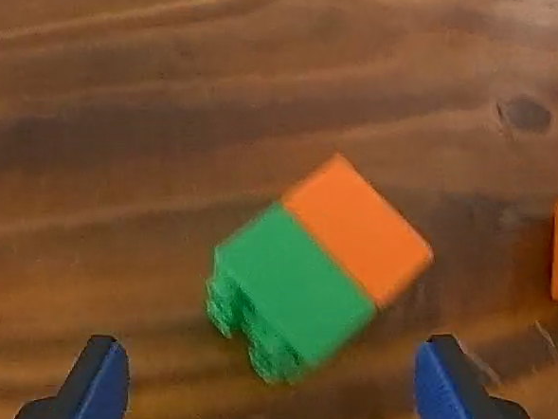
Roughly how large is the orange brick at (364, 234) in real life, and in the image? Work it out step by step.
Actual size: about 3.2 cm
Endpoints: (309, 177), (410, 282)
Apparent size = sqrt((410 - 309)^2 + (282 - 177)^2) = 146 px
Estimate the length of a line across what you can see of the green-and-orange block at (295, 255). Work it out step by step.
Actual size: about 3.2 cm
Endpoints: (259, 216), (362, 329)
Apparent size = sqrt((362 - 259)^2 + (329 - 216)^2) = 153 px
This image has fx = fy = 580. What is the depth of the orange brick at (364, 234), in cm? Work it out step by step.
Distance from the camera = focal length * actual size / apparent size = 580 * 3.2 / 146 = 12.7 cm
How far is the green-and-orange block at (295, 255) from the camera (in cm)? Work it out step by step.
Distance from the camera = focal length * actual size / apparent size = 580 * 3.2 / 153 = 12.1 cm
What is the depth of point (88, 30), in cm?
18.0
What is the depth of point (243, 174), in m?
0.16
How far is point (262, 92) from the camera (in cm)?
17.6
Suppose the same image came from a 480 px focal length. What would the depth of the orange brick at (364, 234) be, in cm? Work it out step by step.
Distance from the camera = focal length * actual size / apparent size = 480 * 3.2 / 146 = 10.5 cm
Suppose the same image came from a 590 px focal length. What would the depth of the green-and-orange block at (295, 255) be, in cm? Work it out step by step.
Distance from the camera = focal length * actual size / apparent size = 590 * 3.2 / 153 = 12.3 cm
